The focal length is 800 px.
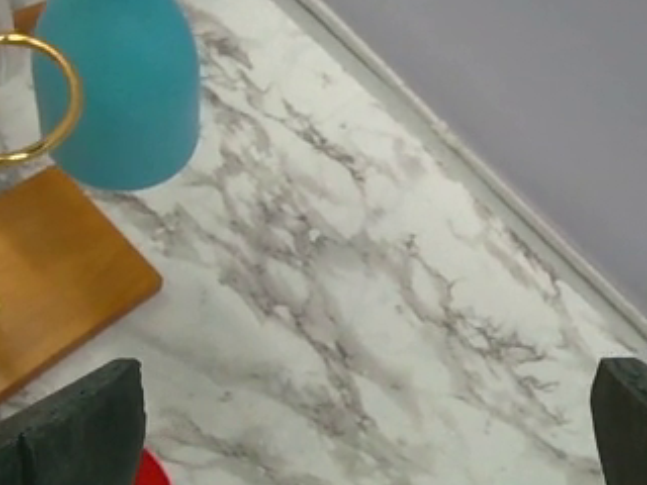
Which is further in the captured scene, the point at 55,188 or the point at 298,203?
the point at 298,203

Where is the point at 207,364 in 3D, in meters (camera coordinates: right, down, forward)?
(-0.082, 0.087, 0.574)

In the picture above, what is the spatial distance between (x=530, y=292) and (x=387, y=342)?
0.464 ft

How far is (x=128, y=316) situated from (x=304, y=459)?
0.527 ft

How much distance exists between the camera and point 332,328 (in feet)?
2.00

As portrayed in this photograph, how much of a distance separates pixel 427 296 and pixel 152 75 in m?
0.34

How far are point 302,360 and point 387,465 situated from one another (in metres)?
0.10

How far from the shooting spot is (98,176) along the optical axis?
413mm

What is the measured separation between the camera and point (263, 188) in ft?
2.15

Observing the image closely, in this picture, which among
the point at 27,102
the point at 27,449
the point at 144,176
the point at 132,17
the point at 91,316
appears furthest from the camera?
the point at 27,102

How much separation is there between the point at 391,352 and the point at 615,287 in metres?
0.23

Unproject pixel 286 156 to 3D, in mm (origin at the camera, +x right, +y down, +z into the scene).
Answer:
(-30, -71, 677)

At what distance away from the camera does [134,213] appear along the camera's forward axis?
62.1cm

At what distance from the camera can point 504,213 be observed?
2.301 feet

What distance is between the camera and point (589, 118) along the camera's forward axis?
0.62m

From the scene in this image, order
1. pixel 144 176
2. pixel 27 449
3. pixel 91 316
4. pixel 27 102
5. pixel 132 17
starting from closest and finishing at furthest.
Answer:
pixel 27 449 → pixel 132 17 → pixel 144 176 → pixel 91 316 → pixel 27 102

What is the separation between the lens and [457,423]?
59.2 cm

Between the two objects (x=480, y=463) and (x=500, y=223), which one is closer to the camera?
(x=480, y=463)

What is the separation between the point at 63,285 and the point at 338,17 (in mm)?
370

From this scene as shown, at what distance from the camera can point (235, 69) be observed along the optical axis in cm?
71.0

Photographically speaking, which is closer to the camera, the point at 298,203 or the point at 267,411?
the point at 267,411

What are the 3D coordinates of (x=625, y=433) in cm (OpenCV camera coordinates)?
(4.9, 3.1, 12.4)

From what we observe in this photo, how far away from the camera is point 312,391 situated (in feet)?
1.91
